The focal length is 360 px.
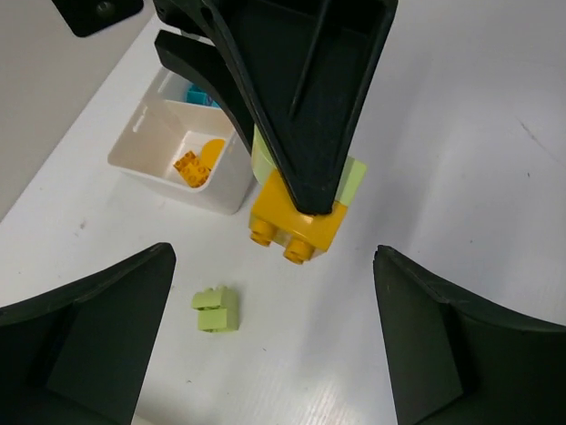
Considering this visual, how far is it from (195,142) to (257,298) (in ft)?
0.775

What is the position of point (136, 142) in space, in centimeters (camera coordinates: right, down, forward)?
(-17.7, -8.4, 42.9)

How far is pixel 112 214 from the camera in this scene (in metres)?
0.481

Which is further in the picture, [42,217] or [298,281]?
[42,217]

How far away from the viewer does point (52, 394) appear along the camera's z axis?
7.5 cm

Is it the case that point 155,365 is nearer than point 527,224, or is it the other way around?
point 527,224

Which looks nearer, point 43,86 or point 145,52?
point 43,86

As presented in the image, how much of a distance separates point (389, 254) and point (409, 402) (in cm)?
4.8

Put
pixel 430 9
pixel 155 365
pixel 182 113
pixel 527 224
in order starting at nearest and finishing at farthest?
pixel 527 224
pixel 155 365
pixel 182 113
pixel 430 9

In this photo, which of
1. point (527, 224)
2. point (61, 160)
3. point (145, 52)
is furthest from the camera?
point (145, 52)

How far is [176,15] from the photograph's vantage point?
170 millimetres

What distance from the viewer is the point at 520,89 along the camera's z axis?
1.351 ft

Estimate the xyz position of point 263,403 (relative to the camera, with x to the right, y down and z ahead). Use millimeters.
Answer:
(-19, 184, 341)

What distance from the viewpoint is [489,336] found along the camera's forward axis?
0.062m

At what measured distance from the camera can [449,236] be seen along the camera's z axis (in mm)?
364

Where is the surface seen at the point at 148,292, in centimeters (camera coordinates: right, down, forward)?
(-4.7, 2.8, 12.4)

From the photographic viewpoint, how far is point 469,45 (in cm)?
45.4

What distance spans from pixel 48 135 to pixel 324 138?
57.0 cm

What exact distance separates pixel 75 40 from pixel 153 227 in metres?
0.329

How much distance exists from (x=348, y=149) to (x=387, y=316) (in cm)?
6.1

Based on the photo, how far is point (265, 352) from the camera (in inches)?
14.18

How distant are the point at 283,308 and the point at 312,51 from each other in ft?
0.954

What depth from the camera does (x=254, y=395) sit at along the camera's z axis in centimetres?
34.6
